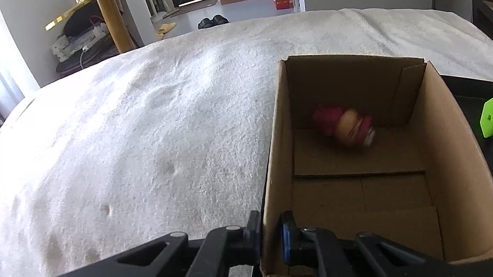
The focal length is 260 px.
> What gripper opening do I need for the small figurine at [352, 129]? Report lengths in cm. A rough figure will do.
Approximately 3 centimeters
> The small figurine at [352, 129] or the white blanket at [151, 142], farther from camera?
The white blanket
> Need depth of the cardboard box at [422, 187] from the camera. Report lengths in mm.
Approximately 201 millimeters
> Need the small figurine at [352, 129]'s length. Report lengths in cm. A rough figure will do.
Approximately 6 centimeters
